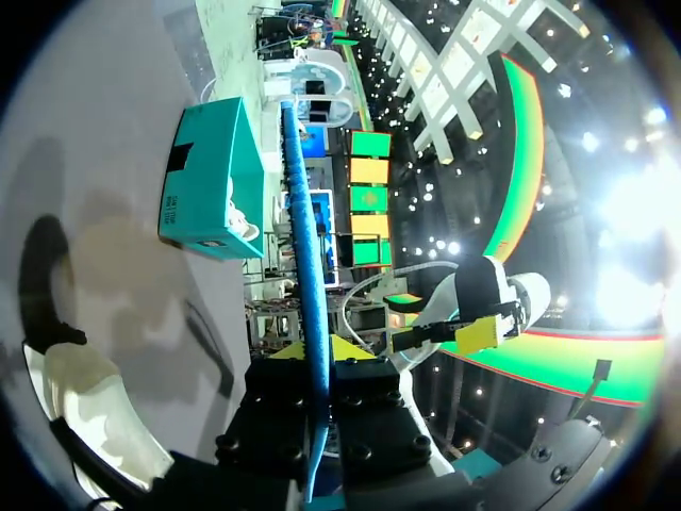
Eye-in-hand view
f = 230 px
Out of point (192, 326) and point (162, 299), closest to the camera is point (162, 299).
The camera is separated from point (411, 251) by 6.93 meters.
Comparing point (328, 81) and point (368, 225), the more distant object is point (368, 225).
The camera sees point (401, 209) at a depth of 7.22 meters.
